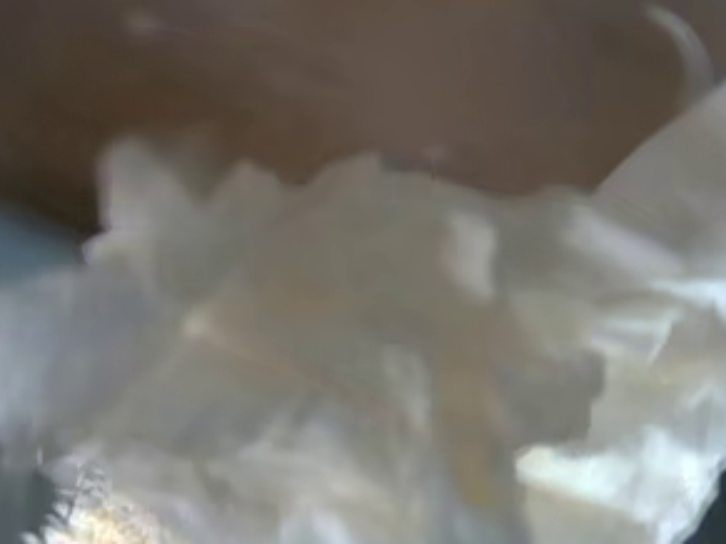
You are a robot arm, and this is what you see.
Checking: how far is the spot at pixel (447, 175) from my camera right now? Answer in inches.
Approx. 11.6 in
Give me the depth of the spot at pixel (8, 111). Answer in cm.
Approx. 33.4 cm
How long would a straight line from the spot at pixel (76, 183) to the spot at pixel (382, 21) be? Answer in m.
Approx. 0.135 m
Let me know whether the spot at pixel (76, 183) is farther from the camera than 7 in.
Yes
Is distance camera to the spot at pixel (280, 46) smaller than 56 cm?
Yes
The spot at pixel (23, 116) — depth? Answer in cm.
Approx. 33.2 cm
